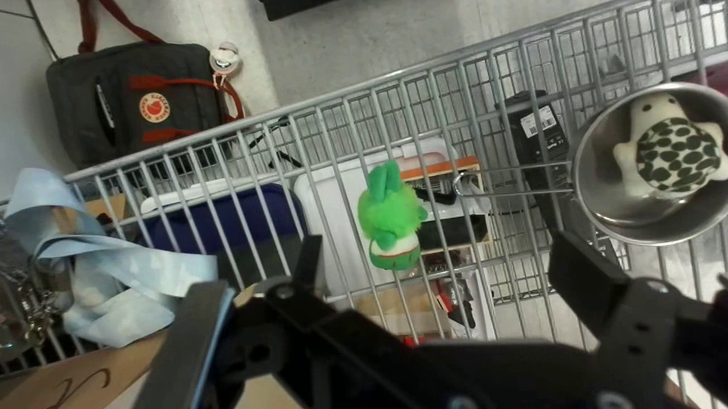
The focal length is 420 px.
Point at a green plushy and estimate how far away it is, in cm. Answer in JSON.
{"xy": [390, 211], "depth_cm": 29.5}
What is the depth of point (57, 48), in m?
1.037
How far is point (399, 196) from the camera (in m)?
0.298
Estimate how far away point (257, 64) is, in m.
1.015
